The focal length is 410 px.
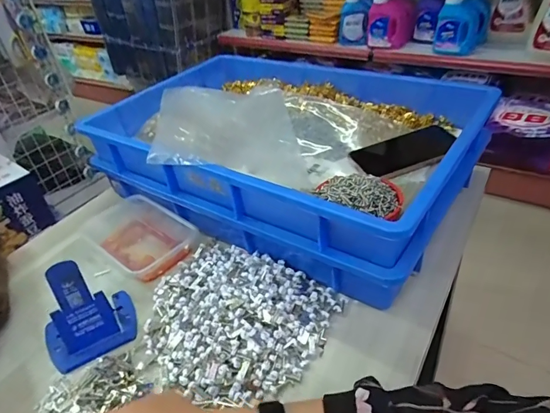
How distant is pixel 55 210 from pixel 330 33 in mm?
1328

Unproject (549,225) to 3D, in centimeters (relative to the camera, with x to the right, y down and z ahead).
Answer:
(91.6, 6.4, 138.3)

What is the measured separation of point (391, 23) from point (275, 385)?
1.509m

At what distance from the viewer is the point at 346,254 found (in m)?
0.449

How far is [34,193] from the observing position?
1341 millimetres

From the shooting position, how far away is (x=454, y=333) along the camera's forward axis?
1.250 m

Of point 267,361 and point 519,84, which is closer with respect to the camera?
point 267,361

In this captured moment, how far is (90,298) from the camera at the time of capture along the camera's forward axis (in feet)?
1.560

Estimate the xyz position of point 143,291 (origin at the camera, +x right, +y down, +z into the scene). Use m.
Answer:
(-0.173, 0.111, 0.544)

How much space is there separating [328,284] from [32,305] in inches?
14.99

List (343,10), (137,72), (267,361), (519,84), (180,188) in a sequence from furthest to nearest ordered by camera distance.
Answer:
(137,72) > (343,10) > (519,84) > (180,188) > (267,361)

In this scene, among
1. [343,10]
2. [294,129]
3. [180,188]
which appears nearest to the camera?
[180,188]

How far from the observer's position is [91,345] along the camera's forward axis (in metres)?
0.479

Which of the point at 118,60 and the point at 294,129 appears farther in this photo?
the point at 118,60

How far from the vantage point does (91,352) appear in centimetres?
47.5

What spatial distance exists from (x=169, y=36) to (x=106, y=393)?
200.2 centimetres

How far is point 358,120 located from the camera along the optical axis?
0.662 metres

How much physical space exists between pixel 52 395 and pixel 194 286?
186 mm

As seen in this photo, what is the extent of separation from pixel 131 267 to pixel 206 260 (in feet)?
0.382

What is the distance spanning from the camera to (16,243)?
1322 mm

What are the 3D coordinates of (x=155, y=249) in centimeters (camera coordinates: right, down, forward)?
(-17.9, 6.5, 62.0)

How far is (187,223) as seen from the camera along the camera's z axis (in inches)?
23.76

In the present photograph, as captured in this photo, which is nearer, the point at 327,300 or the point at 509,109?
the point at 327,300
